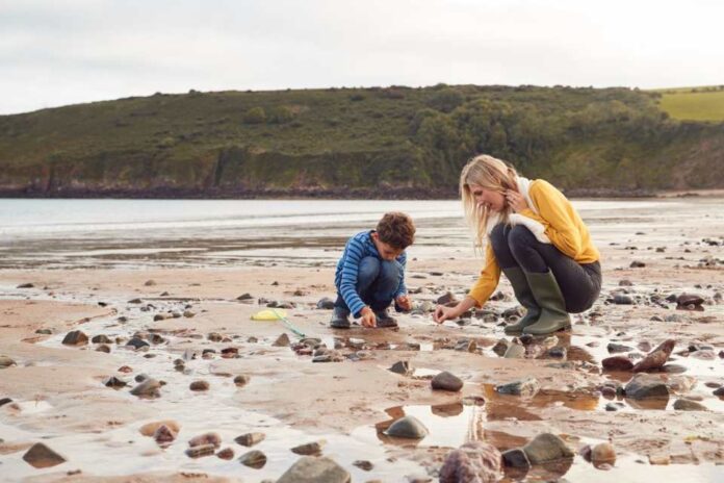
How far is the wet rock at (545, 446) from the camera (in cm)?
416.0
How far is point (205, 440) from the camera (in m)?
4.438
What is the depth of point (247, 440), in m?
4.477
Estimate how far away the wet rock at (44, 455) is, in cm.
414.8
